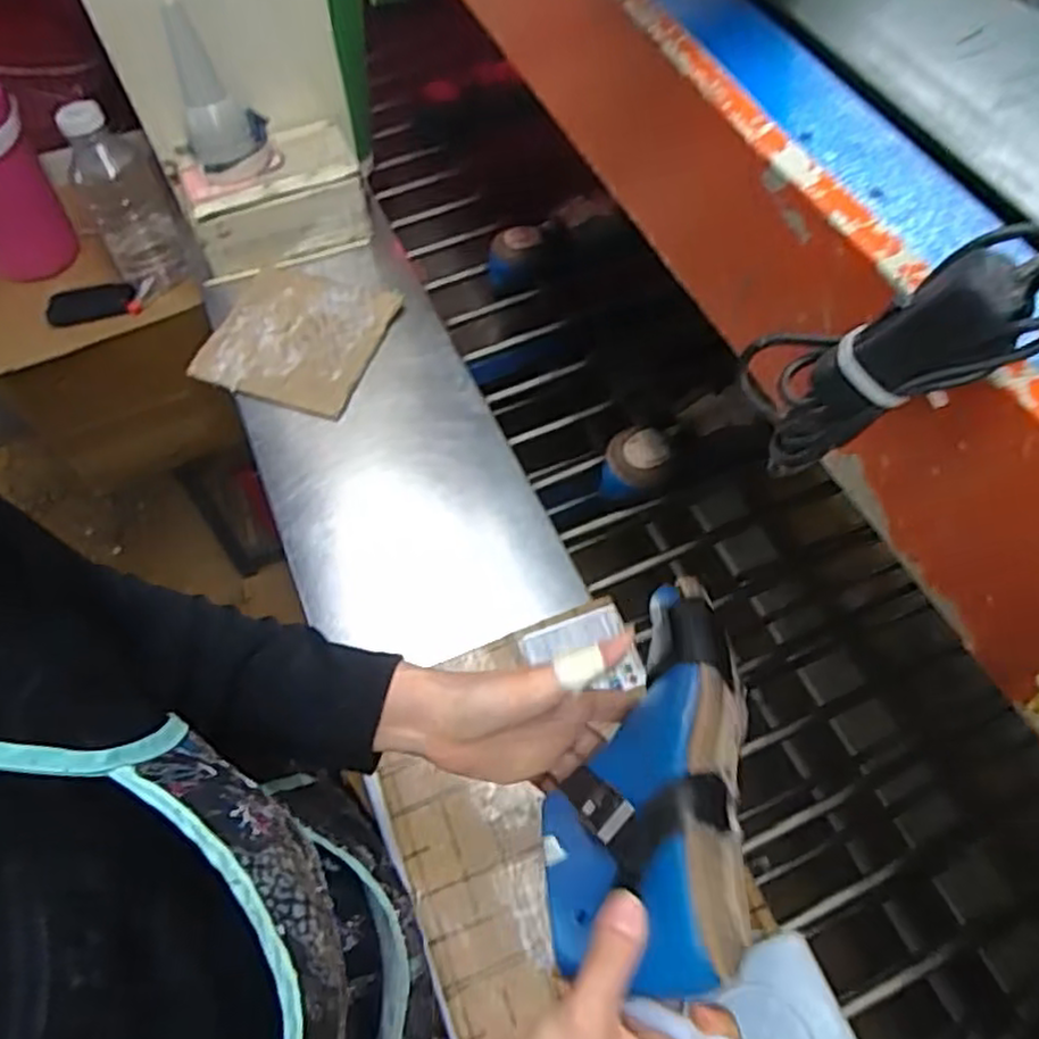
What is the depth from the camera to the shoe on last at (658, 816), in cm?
41.0
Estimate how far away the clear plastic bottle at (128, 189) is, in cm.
99.3
